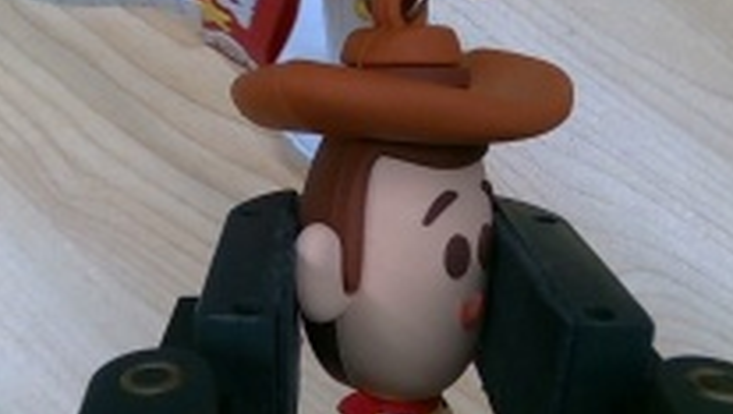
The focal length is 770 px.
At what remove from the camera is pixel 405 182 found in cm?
9.2

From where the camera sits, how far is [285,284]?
85mm

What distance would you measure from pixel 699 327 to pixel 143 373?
218 mm

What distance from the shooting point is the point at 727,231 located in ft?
0.827

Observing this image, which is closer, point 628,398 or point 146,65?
point 628,398

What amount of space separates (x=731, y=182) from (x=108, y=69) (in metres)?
0.206

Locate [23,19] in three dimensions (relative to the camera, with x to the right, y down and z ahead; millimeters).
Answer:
(-114, -62, 251)

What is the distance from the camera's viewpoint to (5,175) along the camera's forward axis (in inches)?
9.65

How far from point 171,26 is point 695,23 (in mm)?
172

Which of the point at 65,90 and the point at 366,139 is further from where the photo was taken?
the point at 65,90

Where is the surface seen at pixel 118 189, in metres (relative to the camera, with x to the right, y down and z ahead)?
(-0.080, -0.006, 0.246)

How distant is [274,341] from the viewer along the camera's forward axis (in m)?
0.076

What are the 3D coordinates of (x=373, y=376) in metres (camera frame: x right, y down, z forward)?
(0.001, 0.021, 0.094)

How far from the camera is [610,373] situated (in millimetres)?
76

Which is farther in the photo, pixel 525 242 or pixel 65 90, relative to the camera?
pixel 65 90

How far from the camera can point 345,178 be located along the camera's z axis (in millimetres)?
93

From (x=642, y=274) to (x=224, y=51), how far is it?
15.3 centimetres

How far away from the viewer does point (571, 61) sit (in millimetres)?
256

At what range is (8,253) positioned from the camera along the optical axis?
0.795ft

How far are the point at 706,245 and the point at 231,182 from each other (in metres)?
0.154

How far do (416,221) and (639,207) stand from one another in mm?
180
